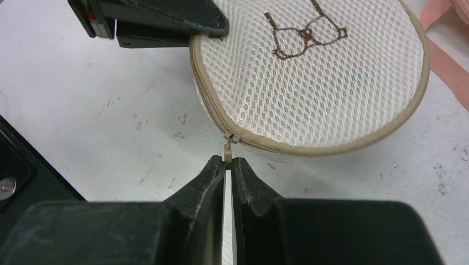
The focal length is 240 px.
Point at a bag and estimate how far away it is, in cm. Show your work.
Location: (311, 79)
Endpoints: (194, 78), (427, 78)
Size in pixels = 427 - 194 = 233 px
Physical size ~ 14.8 cm
Depth = focal length * physical size / size in pixels = 240 * 14.8 / 233 = 15.2 cm
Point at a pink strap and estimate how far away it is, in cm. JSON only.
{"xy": [448, 70], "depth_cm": 24.6}
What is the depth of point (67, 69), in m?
0.366
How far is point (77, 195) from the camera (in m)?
0.294
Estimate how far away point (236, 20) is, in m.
0.166
